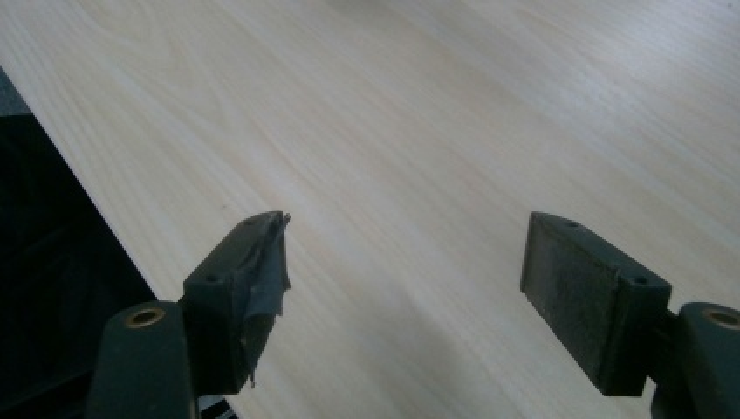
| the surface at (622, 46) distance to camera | 0.23 meters. |
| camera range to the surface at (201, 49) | 0.20 meters. |
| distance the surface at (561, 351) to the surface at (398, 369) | 0.06 meters. |
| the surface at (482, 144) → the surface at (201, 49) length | 0.16 meters. |
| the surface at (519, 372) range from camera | 0.14 meters. |
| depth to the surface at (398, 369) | 0.13 meters. |
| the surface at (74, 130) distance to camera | 0.17 meters. |
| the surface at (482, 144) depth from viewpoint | 0.19 meters. |
